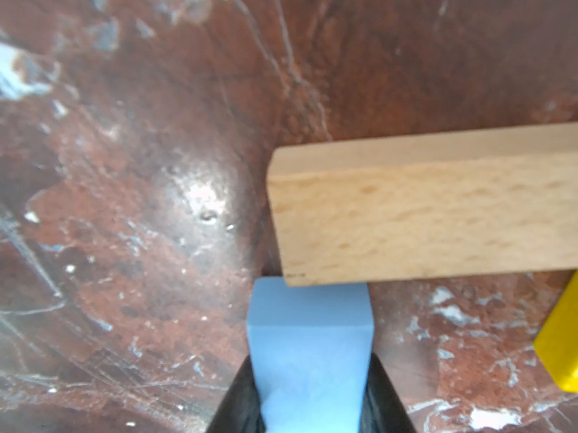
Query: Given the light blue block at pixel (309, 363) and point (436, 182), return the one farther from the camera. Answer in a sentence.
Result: In this photo, of the light blue block at pixel (309, 363) and point (436, 182), the more distant one is the light blue block at pixel (309, 363).
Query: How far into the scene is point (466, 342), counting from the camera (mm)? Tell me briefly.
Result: The camera sees point (466, 342) at a depth of 91 mm.
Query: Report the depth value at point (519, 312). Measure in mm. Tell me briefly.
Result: In camera coordinates, point (519, 312) has a depth of 83 mm.
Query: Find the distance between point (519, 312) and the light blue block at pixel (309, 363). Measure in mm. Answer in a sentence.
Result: In the real scene, point (519, 312) and the light blue block at pixel (309, 363) are separated by 63 mm, point to point.
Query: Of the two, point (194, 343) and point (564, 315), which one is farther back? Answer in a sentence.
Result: Between point (564, 315) and point (194, 343), the one that lies farther from the camera is point (194, 343).
